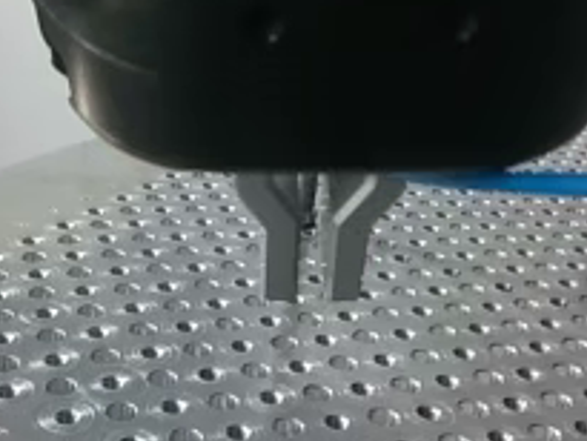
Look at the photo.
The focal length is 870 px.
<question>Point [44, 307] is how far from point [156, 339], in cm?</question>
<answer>3.9 cm</answer>
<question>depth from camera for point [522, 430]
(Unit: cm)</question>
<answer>24.4 cm</answer>
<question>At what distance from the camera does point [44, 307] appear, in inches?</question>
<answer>10.8 in</answer>
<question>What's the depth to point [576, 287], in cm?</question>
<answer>33.9 cm</answer>
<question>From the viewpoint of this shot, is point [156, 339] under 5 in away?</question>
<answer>No</answer>
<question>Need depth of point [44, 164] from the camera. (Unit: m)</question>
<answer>0.396 m</answer>
